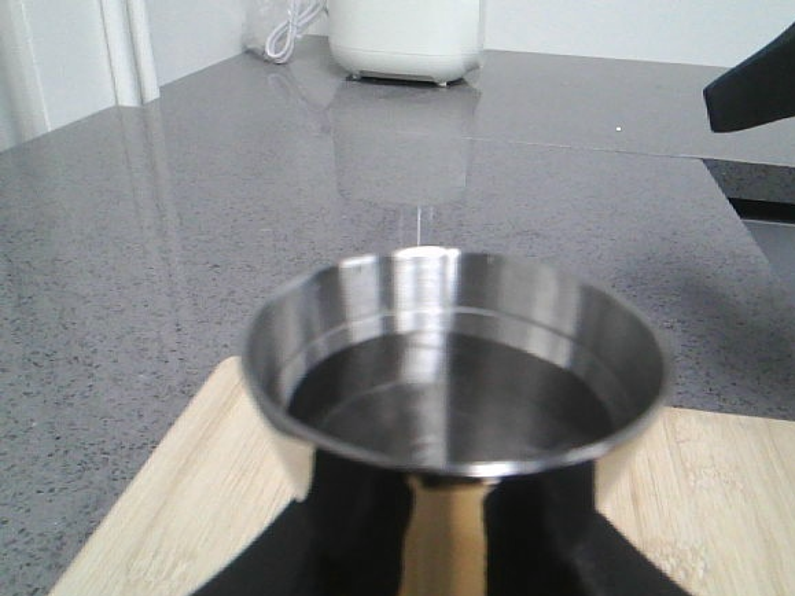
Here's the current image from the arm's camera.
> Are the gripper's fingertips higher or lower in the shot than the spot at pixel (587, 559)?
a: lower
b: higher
b
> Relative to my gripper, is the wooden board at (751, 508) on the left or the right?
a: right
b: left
a
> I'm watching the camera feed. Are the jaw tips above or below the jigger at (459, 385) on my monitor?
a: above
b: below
b
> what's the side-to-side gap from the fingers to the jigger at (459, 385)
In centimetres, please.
Right 0.3 cm.
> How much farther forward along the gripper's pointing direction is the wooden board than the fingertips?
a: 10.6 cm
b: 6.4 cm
a
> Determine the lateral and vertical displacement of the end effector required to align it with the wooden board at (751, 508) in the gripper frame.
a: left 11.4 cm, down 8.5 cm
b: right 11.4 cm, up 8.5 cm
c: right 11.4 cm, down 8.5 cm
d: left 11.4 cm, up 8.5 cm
c
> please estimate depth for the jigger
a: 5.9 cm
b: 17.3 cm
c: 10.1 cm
c
